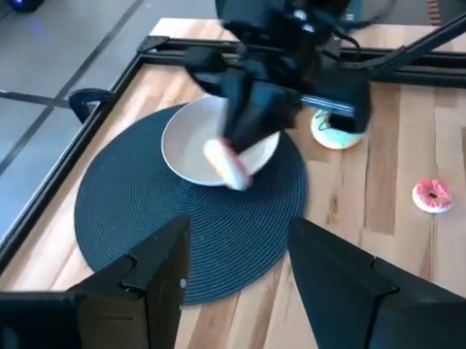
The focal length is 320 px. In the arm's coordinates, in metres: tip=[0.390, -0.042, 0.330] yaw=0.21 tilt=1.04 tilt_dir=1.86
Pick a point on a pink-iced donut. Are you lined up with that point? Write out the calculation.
Pink-iced donut: pixel (433, 198)
Spot straight below the gripper: below the image
Offset right in the image ≈ 0.254 m
Offset up in the image ≈ 0.197 m
Image right, in the arm's axes = (cos(yaw), sin(yaw)) = (cos(0.21), sin(0.21)) = (0.978, 0.208)
Image up, in the arm's axes = (-sin(yaw), cos(yaw)) = (-0.208, 0.978)
Move = offset right × image right + offset up × image up = 0.254 × (0.978, 0.208) + 0.197 × (-0.208, 0.978) = (0.207, 0.245) m
Goal = tip + move = (0.390, -0.042) + (0.207, 0.245) = (0.597, 0.203) m
Length of the move = √(0.207² + 0.245²) = 0.321 m
Lined up (within 0.02 m)? 0.321 ≥ 0.02, so no
